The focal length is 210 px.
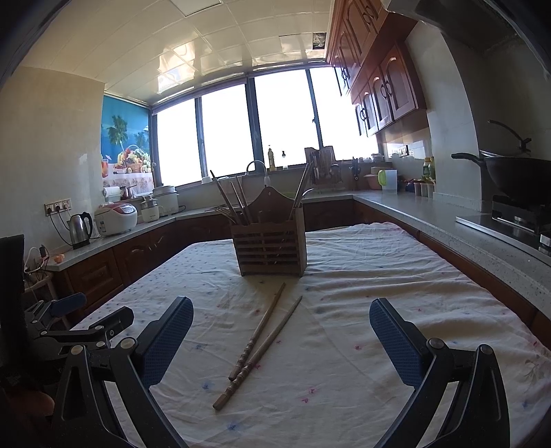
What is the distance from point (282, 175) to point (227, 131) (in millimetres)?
883

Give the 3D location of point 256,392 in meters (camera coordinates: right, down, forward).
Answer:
(-0.024, 0.158, 0.173)

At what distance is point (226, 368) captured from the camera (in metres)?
0.209

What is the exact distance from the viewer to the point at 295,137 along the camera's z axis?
2.091 metres

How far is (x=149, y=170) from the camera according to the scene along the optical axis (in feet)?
7.213

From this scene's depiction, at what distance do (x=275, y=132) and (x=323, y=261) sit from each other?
2.002 meters

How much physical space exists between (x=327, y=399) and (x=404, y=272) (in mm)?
299

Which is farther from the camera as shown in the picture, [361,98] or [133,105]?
[133,105]

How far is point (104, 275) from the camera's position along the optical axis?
34.84 inches

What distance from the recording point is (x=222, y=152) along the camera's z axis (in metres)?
2.234

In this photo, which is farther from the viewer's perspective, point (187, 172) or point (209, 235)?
point (187, 172)

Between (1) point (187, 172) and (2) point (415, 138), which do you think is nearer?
(2) point (415, 138)

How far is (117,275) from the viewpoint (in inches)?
38.81

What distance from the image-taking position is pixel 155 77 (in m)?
1.471

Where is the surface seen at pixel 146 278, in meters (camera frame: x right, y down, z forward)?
(-0.377, 0.118, 0.508)

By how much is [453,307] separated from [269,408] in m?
0.286

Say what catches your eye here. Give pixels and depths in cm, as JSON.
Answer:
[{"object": "tabletop", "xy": [395, 275], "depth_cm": 35.9}]

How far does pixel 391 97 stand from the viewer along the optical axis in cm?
95.6
